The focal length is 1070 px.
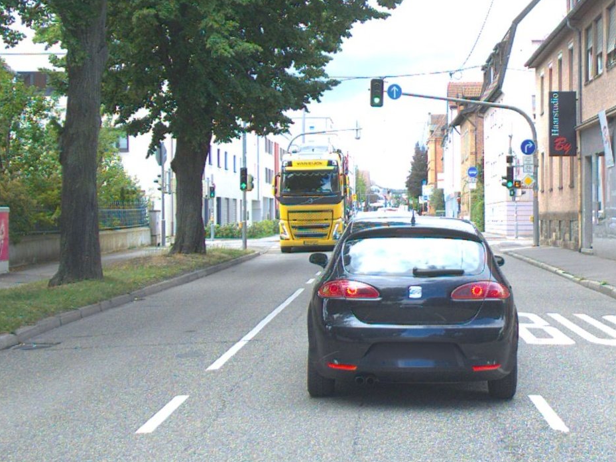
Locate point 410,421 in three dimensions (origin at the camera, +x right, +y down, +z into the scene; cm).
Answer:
(76, 134, 790)

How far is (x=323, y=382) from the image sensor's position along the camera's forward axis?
8.48 metres

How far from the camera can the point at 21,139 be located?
117ft

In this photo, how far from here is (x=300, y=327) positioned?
1441 cm

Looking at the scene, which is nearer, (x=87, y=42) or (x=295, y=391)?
(x=295, y=391)

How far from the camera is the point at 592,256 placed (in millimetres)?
30903

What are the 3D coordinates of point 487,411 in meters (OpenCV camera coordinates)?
(1.38, 1.33, 8.16)

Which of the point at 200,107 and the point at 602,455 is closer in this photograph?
the point at 602,455

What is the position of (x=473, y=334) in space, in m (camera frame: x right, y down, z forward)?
(1.25, 0.75, 8.07)

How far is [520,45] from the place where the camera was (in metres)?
56.5

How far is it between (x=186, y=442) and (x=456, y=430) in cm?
188

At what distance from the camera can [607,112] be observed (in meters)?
28.6

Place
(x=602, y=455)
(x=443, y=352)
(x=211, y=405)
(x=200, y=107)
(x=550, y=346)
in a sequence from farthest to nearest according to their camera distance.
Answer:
(x=200, y=107), (x=550, y=346), (x=211, y=405), (x=443, y=352), (x=602, y=455)

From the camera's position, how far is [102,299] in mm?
18409

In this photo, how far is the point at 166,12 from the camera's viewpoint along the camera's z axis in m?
26.2

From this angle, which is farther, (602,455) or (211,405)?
(211,405)

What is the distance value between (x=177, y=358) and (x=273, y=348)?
1.08 m

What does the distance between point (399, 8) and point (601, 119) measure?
708 centimetres

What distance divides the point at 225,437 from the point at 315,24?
94.3 ft

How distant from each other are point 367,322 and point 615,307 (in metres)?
10.5

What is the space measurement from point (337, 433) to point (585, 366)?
3.73 meters

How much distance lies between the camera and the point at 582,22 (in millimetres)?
33539

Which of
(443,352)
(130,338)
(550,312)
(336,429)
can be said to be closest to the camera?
(336,429)
